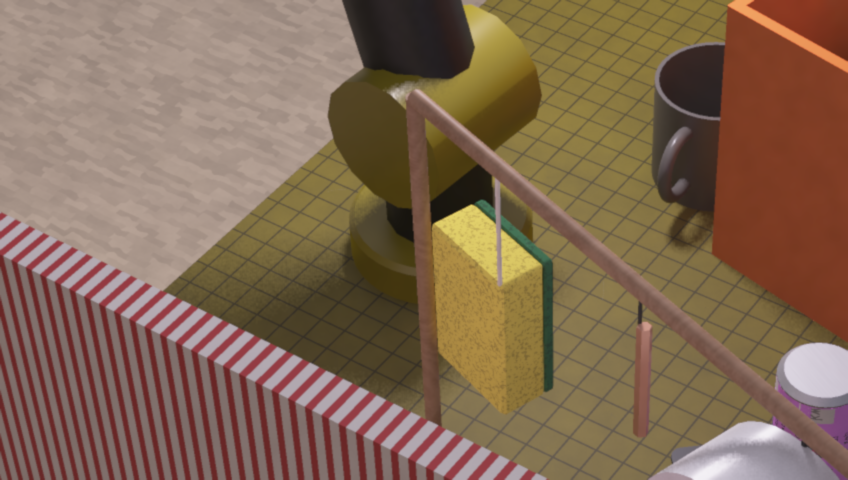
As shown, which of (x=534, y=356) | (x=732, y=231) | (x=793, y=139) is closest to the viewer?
(x=534, y=356)

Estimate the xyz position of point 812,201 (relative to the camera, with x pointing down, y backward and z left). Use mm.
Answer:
(-26, -1426, -259)

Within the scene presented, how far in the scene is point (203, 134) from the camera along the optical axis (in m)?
2.656

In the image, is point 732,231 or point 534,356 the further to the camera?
point 732,231

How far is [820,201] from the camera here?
1420 mm

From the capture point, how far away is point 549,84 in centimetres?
169.7

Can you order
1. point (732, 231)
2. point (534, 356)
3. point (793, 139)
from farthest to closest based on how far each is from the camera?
point (732, 231), point (793, 139), point (534, 356)

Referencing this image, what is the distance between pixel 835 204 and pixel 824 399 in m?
0.200

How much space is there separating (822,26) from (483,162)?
50.4 centimetres

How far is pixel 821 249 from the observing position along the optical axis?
4.737 feet

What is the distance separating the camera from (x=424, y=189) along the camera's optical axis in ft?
3.701

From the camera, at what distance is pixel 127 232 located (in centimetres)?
252.7

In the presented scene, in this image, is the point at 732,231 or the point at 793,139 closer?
the point at 793,139

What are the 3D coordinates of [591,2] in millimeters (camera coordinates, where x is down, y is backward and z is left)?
(-197, -1776, -139)

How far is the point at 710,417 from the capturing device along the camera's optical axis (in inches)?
56.11

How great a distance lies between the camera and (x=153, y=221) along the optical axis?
2.539 meters

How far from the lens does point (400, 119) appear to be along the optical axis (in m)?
1.413

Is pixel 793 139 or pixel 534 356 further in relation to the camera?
pixel 793 139

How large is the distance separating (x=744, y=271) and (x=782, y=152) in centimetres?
12.7

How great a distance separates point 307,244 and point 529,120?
0.198 metres

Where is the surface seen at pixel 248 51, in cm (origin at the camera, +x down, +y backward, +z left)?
(-24.4, -277.9, 22.8)

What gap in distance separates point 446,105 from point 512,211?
144 mm

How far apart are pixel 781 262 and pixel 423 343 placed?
37.6 centimetres
